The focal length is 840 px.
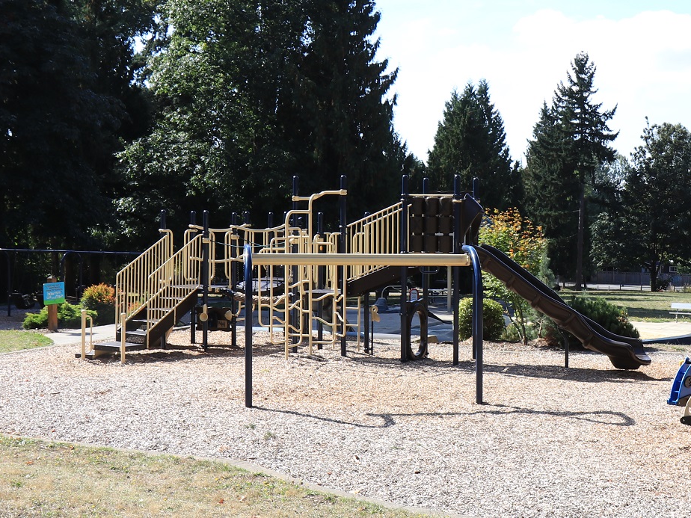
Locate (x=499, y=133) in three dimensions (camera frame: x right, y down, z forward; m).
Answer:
(11.44, -9.32, 61.03)

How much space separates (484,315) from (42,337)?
919 cm

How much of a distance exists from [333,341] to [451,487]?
10.1 meters

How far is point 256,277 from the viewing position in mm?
17239

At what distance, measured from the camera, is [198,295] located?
1577 centimetres

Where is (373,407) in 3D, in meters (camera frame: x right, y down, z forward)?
(0.34, 1.72, 9.72)

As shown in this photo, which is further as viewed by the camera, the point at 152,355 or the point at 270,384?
the point at 152,355

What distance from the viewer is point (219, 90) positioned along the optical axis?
3235cm

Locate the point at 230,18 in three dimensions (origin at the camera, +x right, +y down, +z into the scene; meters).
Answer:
(-4.16, -8.95, 32.07)

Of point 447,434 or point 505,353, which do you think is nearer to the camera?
point 447,434

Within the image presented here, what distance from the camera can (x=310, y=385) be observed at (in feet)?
37.5

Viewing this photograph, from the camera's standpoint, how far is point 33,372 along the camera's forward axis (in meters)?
13.0

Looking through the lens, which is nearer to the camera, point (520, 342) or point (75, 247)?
point (520, 342)

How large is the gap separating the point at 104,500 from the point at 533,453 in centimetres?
355

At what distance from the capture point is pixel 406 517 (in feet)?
18.8

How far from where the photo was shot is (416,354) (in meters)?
14.8

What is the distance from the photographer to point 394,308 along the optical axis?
29886 mm

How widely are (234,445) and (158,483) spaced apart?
4.48 feet

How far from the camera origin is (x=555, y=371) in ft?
41.6

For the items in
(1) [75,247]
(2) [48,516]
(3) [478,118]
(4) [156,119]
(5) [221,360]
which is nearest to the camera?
(2) [48,516]

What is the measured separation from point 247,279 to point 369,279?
467 cm

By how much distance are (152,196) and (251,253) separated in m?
24.0

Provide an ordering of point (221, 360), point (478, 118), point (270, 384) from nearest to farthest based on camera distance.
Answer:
1. point (270, 384)
2. point (221, 360)
3. point (478, 118)
